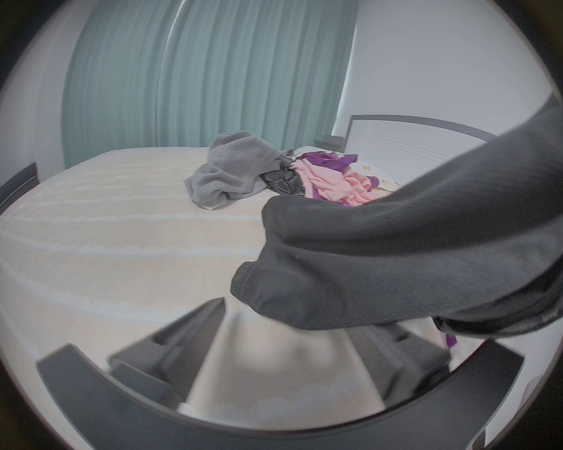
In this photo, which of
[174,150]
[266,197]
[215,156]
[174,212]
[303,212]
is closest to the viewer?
[303,212]

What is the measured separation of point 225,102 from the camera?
1.05 m

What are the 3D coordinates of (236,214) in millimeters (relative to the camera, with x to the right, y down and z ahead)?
(-73, -17, 245)

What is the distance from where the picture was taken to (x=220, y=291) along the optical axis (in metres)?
0.13

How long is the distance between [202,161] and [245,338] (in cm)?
60.9

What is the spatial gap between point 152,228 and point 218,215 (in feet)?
0.34

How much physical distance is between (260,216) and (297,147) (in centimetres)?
144.5

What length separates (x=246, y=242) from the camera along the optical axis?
0.634ft

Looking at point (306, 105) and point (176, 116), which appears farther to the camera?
point (306, 105)

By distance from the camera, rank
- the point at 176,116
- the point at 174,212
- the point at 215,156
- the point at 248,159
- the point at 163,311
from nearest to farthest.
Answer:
the point at 163,311 < the point at 174,212 < the point at 215,156 < the point at 248,159 < the point at 176,116

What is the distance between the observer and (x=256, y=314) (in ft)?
0.38

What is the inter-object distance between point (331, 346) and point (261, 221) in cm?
19.2

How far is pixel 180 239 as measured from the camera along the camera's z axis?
0.17 metres

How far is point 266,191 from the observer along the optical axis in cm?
36.3

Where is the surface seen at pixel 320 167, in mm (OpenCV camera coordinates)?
(94, -139, 347)

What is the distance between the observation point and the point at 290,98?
114.5 cm

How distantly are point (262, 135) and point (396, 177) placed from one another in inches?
45.53

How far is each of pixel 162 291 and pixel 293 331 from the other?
12.0 cm

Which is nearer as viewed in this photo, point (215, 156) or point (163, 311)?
point (163, 311)

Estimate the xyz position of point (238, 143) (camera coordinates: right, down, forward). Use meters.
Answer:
(-0.086, -0.166, 0.280)

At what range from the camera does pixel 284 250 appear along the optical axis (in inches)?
5.69

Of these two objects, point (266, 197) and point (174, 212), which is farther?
point (266, 197)

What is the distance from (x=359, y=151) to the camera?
978 mm
